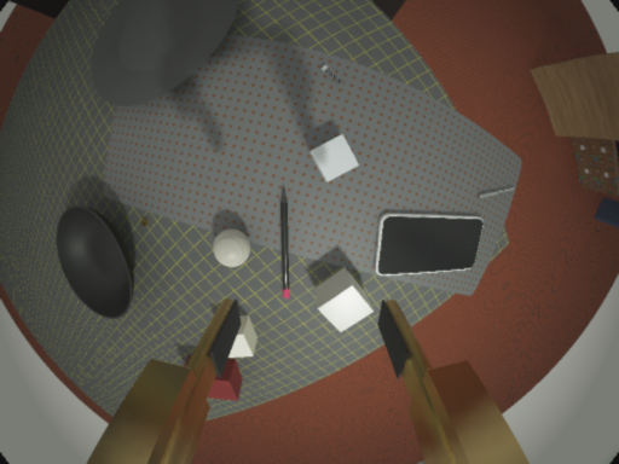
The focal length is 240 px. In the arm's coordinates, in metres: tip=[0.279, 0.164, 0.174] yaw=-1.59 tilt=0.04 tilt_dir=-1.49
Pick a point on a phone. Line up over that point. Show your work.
Phone: at (426, 243)
Going straight down, the gripper lands at: (304, 235)
Error right in the picture ≈ 0.145 m
Error up in the picture ≈ -0.009 m
Picture right, in the arm's axes = (cos(yaw), sin(yaw)) = (cos(-1.59), sin(-1.59)) = (-0.019, -1.000)
Picture up, in the arm's axes = (-sin(yaw), cos(yaw)) = (1.000, -0.019)
Move = error right × picture right + error up × picture up = 0.145 × (-0.019, -1.000) + (-0.009) × (1.000, -0.019) = (-0.012, -0.145) m
Target = tip + move = (0.279, 0.164) + (-0.012, -0.145) = (0.267, 0.019) m
Length of the move = √((-0.012)² + (-0.145)²) = 0.145 m
Lined up already (within 0.02 m)? 0.145 ≥ 0.02, so no
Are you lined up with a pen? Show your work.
Pen: at (284, 244)
Going straight down, the gripper lands at: (304, 235)
Error right in the picture ≈ -0.022 m
Error up in the picture ≈ -0.007 m
Picture right, in the arm's axes = (cos(yaw), sin(yaw)) = (cos(-1.59), sin(-1.59)) = (-0.019, -1.000)
Picture up, in the arm's axes = (-sin(yaw), cos(yaw)) = (1.000, -0.019)
Move = error right × picture right + error up × picture up = -0.022 × (-0.019, -1.000) + (-0.007) × (1.000, -0.019) = (-0.007, 0.022) m
Target = tip + move = (0.279, 0.164) + (-0.007, 0.022) = (0.272, 0.186) m
Length of the move = √((-0.007)² + 0.022²) = 0.023 m
Lined up (within 0.02 m)? 0.023 ≥ 0.02, so no
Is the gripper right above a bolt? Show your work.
Bolt: at (327, 69)
Going straight down, the gripper lands at: (304, 235)
Error right in the picture ≈ 0.024 m
Error up in the picture ≈ 0.181 m
Picture right, in the arm's axes = (cos(yaw), sin(yaw)) = (cos(-1.59), sin(-1.59)) = (-0.019, -1.000)
Picture up, in the arm's axes = (-sin(yaw), cos(yaw)) = (1.000, -0.019)
Move = error right × picture right + error up × picture up = 0.024 × (-0.019, -1.000) + 0.181 × (1.000, -0.019) = (0.181, -0.027) m
Target = tip + move = (0.279, 0.164) + (0.181, -0.027) = (0.460, 0.137) m
Length of the move = √(0.181² + (-0.027)²) = 0.183 m
Lined up (within 0.02 m)? 0.183 ≥ 0.02, so no
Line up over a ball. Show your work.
Ball: at (231, 248)
Going straight down, the gripper lands at: (304, 235)
Error right in the picture ≈ -0.072 m
Error up in the picture ≈ 0.000 m
Picture right, in the arm's axes = (cos(yaw), sin(yaw)) = (cos(-1.59), sin(-1.59)) = (-0.019, -1.000)
Picture up, in the arm's axes = (-sin(yaw), cos(yaw)) = (1.000, -0.019)
Move = error right × picture right + error up × picture up = -0.072 × (-0.019, -1.000) + 0.000 × (1.000, -0.019) = (0.001, 0.072) m
Target = tip + move = (0.279, 0.164) + (0.001, 0.072) = (0.280, 0.236) m
Length of the move = √(0.001² + 0.072²) = 0.072 m
Lined up already (within 0.02 m)? 0.072 ≥ 0.02, so no
